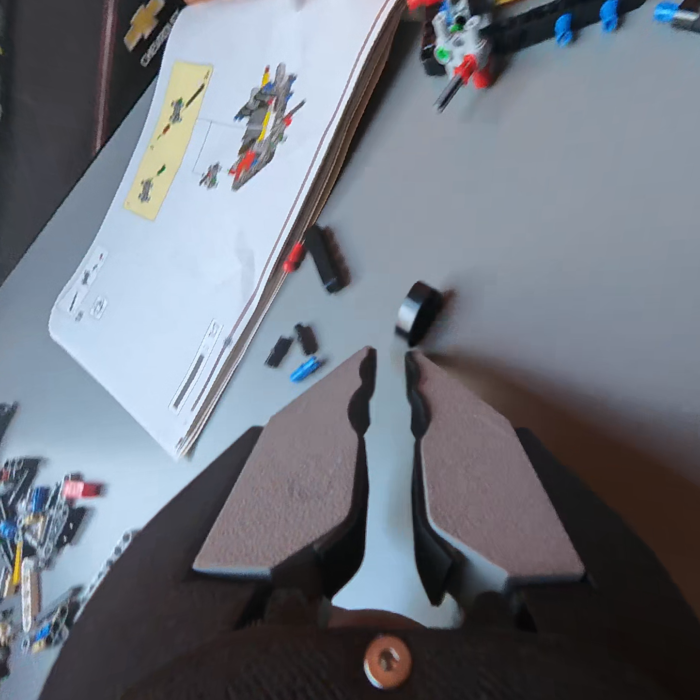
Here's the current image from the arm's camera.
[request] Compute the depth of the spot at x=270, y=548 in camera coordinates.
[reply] approx. 66 millimetres
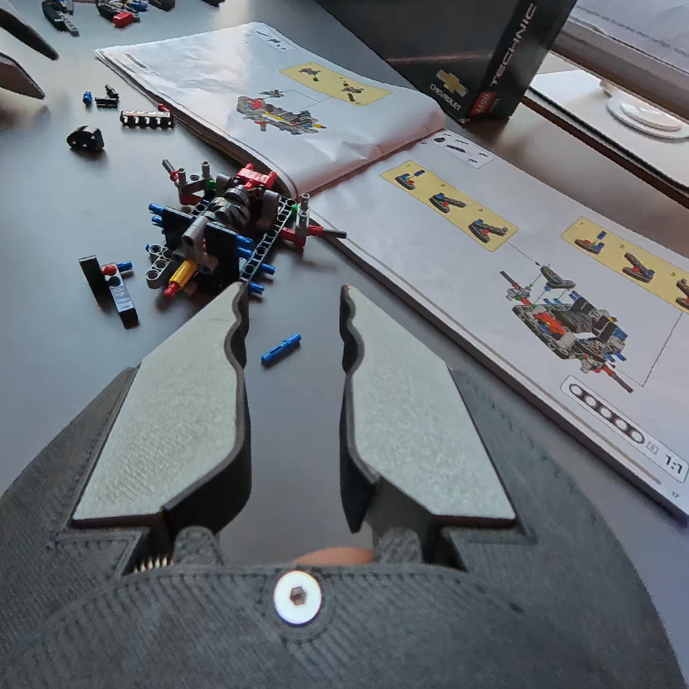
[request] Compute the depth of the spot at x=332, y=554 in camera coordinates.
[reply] approx. 158 millimetres
